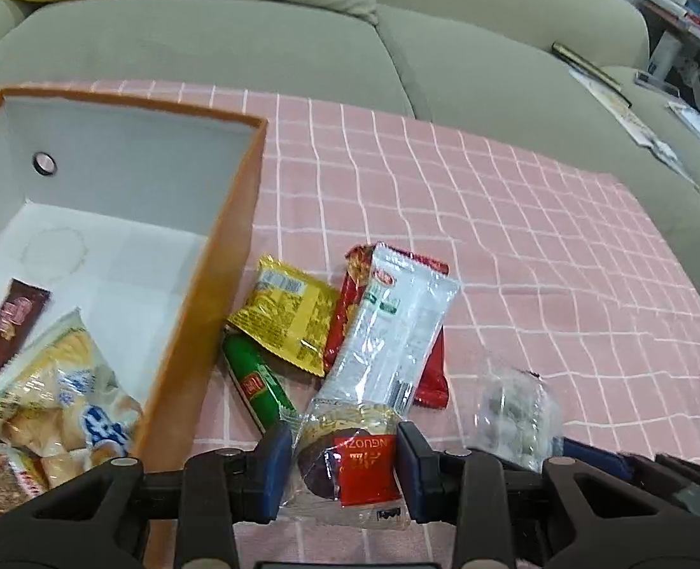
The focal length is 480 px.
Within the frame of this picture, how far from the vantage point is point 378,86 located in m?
0.641

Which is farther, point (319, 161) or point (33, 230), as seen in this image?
point (319, 161)

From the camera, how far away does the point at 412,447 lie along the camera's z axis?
0.122 m

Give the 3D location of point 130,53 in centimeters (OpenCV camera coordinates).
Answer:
(-30.2, -32.7, 55.6)

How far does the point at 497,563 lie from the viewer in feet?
0.202

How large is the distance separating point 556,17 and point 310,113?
1.027 meters

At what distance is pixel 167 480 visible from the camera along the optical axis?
91 millimetres

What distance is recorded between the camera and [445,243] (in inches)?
16.67

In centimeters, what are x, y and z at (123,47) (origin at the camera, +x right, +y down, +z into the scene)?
(-31.9, -34.6, 56.6)

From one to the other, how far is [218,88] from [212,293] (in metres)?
0.385

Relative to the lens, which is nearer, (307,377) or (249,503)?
(249,503)

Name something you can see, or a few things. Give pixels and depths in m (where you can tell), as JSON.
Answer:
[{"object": "red-labelled cake packet", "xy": [347, 461], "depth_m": 0.132}, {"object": "orange box", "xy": [212, 302]}]

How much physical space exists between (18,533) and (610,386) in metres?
0.427

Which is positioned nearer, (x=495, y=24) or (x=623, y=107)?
(x=623, y=107)

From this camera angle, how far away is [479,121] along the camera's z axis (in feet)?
2.118

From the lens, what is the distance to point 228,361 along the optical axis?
0.284m

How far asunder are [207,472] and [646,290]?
0.550 meters

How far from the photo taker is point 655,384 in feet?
1.284
